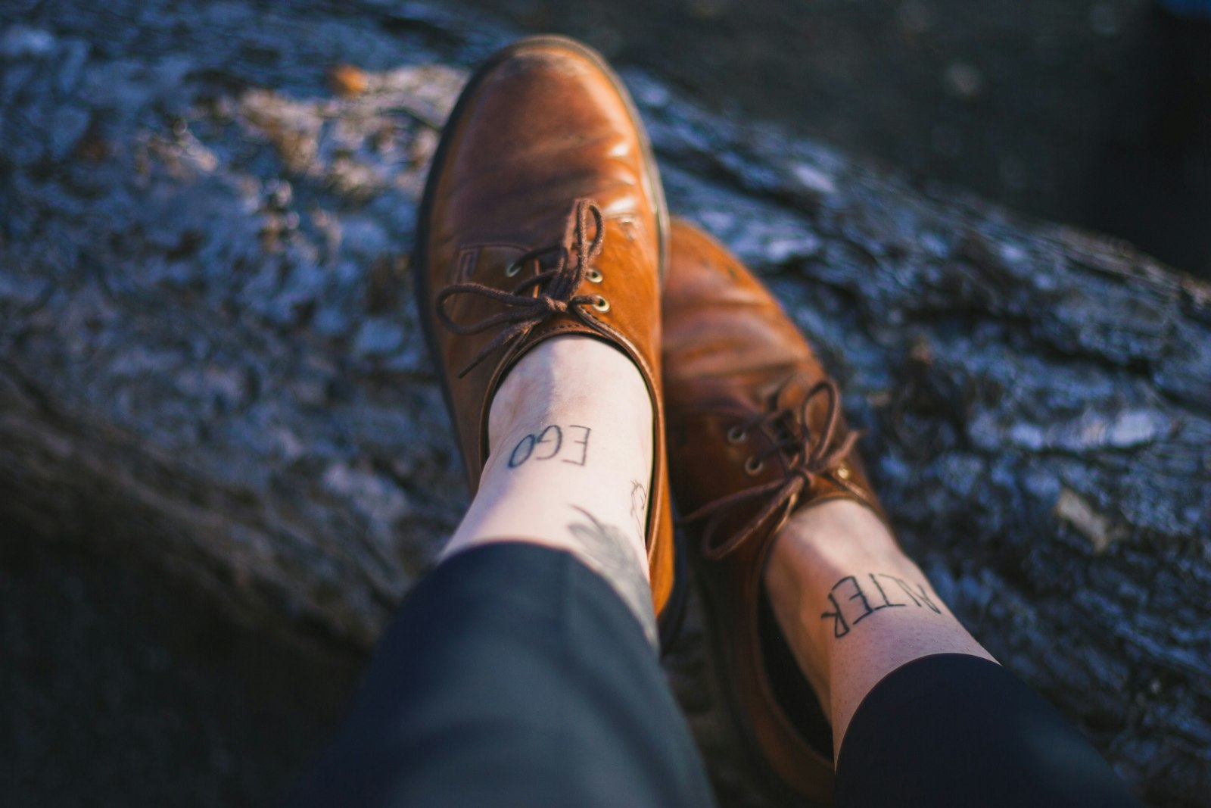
**Question:** width check, the brown leather shoe located at <544, 240> vs 20 centimeters: is it wider
(yes/no)
**Answer:** no

**Question:** how long is the text tattoo reading ego located at <552, 446>
**Answer:** about 2.8 centimeters

**Question:** Need depth of the brown shoelace located at <797, 475> from the camera.
**Answer:** about 38.9 centimeters

